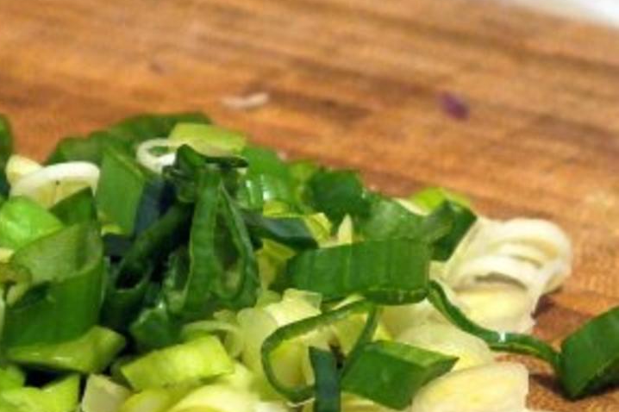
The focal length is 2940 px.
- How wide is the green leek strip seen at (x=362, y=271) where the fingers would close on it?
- 0.7cm
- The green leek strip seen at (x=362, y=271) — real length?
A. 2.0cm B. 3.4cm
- A. 2.0cm
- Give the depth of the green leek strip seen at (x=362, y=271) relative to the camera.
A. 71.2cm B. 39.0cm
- B. 39.0cm
